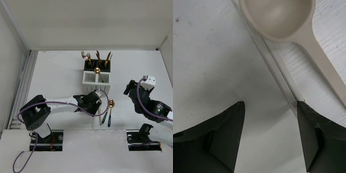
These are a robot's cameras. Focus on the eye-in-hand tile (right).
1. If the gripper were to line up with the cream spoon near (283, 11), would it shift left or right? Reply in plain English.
From what I can see, right.
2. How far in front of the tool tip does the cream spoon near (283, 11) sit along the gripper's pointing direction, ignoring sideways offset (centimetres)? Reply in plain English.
Around 3.3 cm to go.
